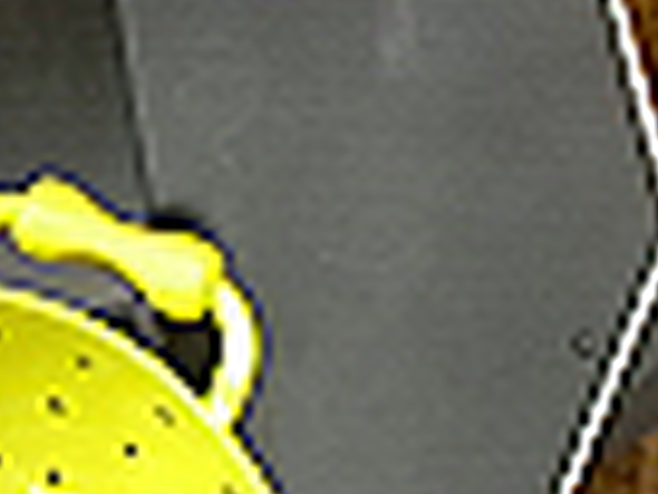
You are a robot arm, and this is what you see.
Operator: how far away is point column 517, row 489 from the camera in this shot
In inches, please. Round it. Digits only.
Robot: 15
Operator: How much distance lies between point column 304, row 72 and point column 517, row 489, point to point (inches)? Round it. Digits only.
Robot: 8
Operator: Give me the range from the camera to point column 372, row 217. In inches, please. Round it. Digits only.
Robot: 16
